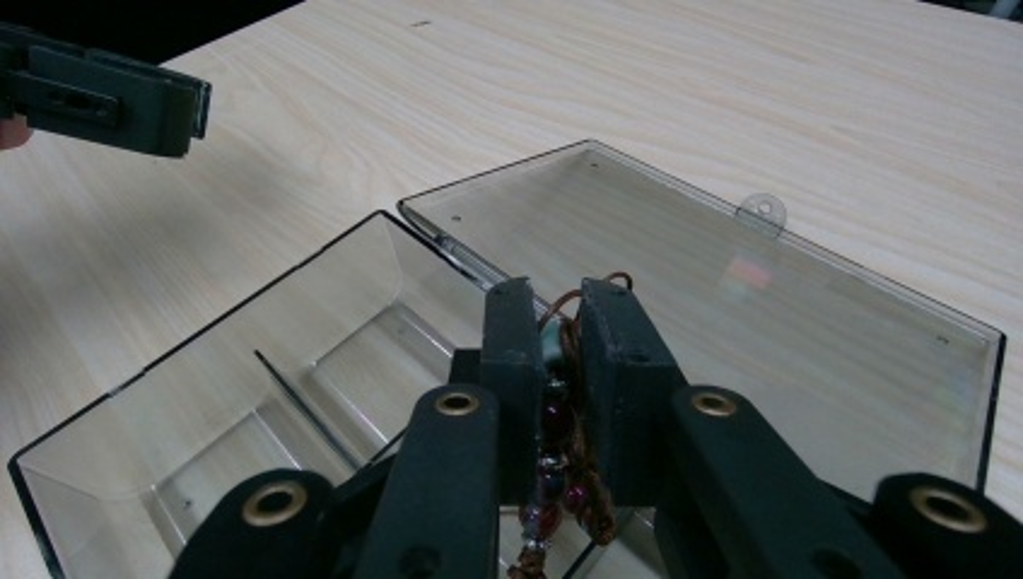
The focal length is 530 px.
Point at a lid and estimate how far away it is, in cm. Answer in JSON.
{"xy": [864, 367], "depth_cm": 18.2}
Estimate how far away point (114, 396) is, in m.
0.143
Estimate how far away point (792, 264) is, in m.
0.213
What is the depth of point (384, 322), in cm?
20.7
